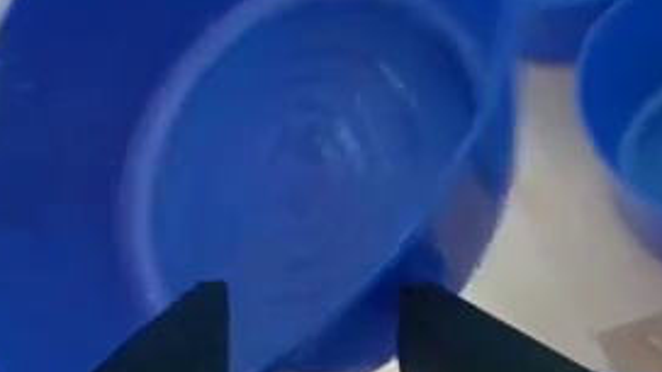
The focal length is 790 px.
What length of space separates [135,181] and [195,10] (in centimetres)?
4.1

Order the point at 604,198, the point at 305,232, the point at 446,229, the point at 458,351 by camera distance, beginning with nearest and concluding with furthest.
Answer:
1. the point at 458,351
2. the point at 446,229
3. the point at 305,232
4. the point at 604,198

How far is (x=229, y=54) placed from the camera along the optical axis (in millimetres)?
180

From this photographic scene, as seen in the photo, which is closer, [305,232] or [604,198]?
[305,232]

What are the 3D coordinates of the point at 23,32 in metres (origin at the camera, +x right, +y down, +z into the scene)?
(-0.066, -0.033, 0.162)

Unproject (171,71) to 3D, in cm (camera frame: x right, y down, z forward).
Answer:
(-3.7, -2.7, 18.1)

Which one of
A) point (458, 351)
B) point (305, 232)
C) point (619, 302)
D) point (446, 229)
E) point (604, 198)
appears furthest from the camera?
point (604, 198)

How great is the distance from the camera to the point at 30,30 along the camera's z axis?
162mm

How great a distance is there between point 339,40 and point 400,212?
1.61 inches

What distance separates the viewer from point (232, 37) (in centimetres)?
18.0

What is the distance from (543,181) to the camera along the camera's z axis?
0.301 meters

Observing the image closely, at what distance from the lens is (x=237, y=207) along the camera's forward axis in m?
0.173

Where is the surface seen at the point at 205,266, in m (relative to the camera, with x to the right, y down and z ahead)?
(-0.028, 0.017, 0.170)

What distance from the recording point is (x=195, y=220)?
0.575ft

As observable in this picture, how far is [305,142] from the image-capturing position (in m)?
0.171

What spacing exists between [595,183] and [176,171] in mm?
175

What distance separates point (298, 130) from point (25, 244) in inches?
2.45

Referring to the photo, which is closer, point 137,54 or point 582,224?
point 137,54

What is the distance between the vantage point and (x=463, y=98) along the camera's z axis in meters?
0.151

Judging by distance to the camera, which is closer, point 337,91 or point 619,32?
point 337,91

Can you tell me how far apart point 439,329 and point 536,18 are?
23.6 cm

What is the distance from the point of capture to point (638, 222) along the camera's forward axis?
0.844 feet
